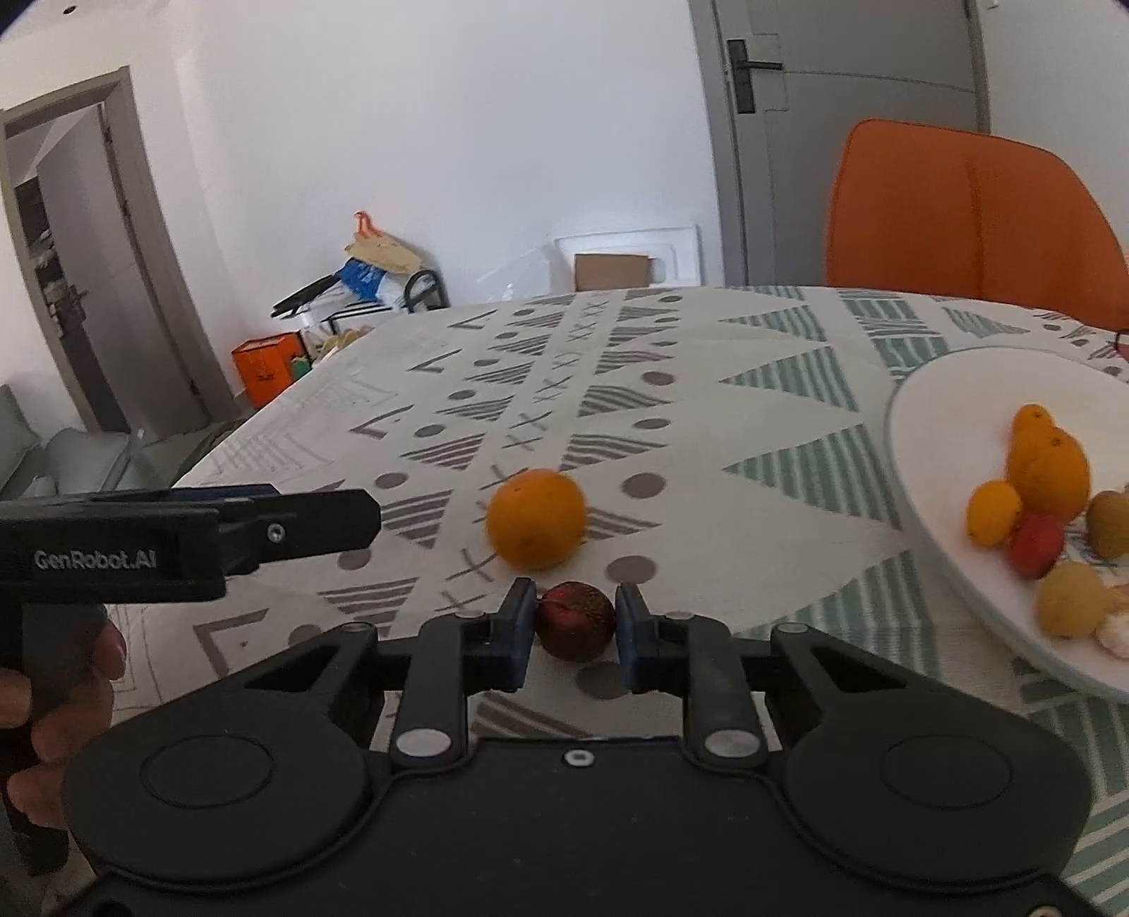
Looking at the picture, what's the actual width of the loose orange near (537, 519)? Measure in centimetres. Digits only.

3.9

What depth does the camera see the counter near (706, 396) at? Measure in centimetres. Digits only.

27.4

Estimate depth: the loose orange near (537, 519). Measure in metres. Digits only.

0.186

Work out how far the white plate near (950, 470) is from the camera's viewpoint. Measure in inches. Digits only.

6.8

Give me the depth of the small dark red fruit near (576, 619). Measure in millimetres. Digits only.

123

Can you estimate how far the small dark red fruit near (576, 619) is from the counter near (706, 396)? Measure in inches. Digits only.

7.1

